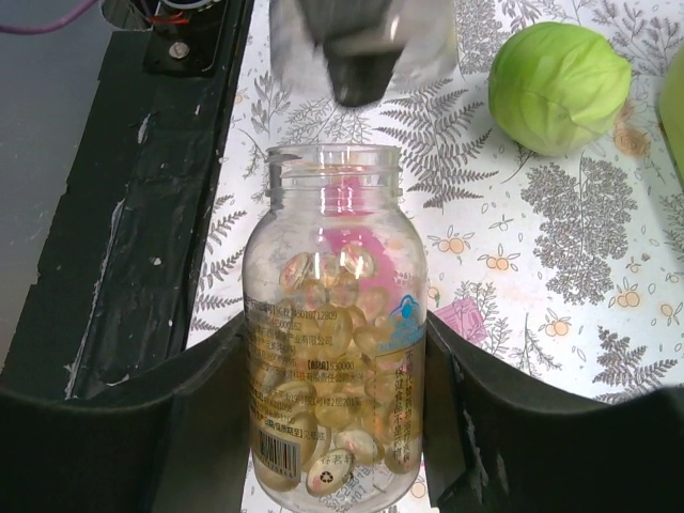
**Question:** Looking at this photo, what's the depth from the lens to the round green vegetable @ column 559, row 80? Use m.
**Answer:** 0.273m.

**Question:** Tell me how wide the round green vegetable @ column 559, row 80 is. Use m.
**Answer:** 0.091m.

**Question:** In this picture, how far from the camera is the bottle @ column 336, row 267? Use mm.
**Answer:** 97mm.

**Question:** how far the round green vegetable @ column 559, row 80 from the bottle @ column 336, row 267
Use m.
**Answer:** 0.257m.

